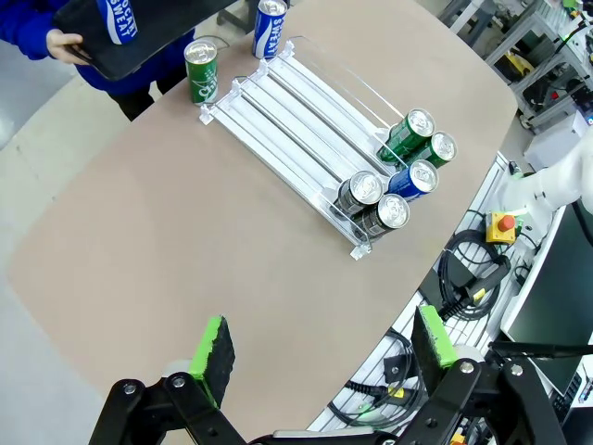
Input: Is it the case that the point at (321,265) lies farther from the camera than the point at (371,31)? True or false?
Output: false
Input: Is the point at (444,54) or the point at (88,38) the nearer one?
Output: point at (88,38)
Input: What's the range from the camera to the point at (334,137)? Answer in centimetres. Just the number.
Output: 60.9
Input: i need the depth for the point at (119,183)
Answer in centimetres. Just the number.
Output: 52.2
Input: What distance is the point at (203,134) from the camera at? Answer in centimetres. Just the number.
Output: 56.7
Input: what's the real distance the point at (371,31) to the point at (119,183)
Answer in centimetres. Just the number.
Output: 64.7
